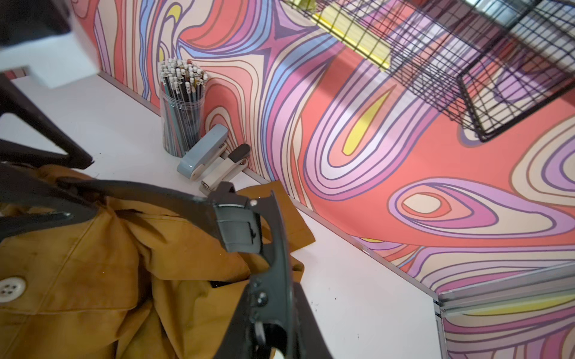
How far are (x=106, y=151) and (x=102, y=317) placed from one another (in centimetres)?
34.5

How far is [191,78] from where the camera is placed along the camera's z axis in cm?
37.1

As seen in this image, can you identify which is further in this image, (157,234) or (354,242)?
(354,242)

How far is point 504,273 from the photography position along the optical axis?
0.447m

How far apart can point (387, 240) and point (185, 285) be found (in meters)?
0.486

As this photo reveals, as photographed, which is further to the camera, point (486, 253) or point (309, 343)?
point (486, 253)

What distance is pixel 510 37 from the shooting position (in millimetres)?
239

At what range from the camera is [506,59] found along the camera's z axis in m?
0.266

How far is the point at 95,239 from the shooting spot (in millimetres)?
177

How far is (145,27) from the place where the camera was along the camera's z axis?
1.481 ft

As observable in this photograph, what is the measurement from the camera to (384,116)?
1.242 feet

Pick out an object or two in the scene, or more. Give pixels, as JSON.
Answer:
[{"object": "belt", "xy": [140, 192]}]

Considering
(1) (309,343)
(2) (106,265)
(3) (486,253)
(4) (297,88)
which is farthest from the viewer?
(3) (486,253)

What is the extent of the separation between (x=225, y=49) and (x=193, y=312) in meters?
0.447

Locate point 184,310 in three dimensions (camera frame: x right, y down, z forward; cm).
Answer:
(-13.2, 17.2, 28.3)

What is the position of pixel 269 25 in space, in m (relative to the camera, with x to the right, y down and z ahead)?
(-0.014, -0.262, 0.367)

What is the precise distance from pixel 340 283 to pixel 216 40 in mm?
561

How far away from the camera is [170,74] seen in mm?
358
